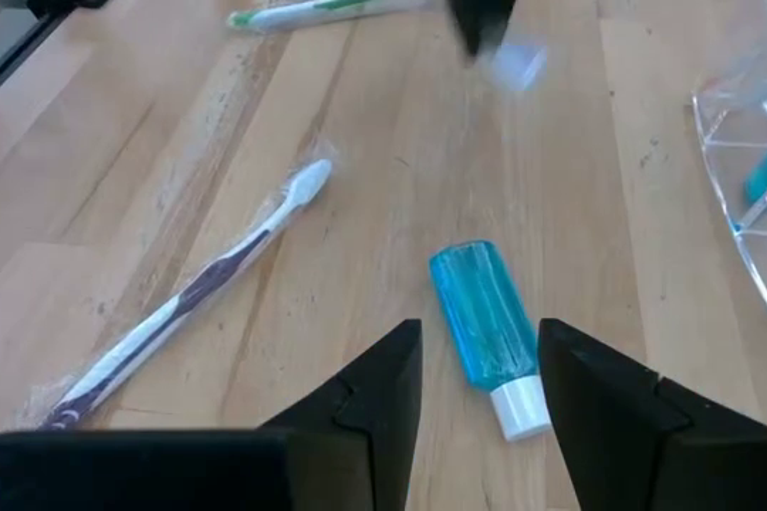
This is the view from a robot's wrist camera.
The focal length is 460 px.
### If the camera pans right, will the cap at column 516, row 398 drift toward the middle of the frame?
yes

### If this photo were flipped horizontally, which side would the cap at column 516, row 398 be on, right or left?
left

